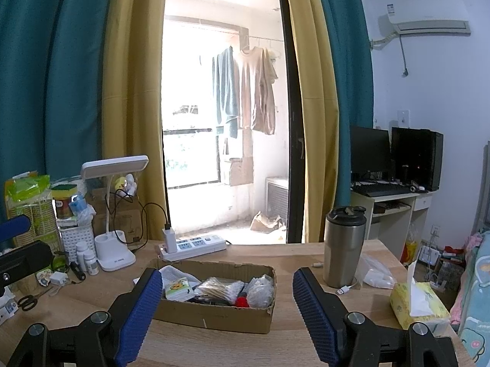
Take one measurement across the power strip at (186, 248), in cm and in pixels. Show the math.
Real size ~ 18.7 cm
Edges: (160, 254), (225, 241)
Size in the image = sqrt((225 - 160)**2 + (254 - 241)**2) = 66 px
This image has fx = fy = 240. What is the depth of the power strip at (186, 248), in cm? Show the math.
Distance from the camera = focal length * real size / size in the image = 240 * 18.7 / 66 = 68.0 cm
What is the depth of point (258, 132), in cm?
189.6
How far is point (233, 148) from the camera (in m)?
2.63
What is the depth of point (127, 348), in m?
0.06
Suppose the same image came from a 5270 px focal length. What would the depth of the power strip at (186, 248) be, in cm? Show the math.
Distance from the camera = focal length * real size / size in the image = 5270 * 18.7 / 66 = 1493.2 cm
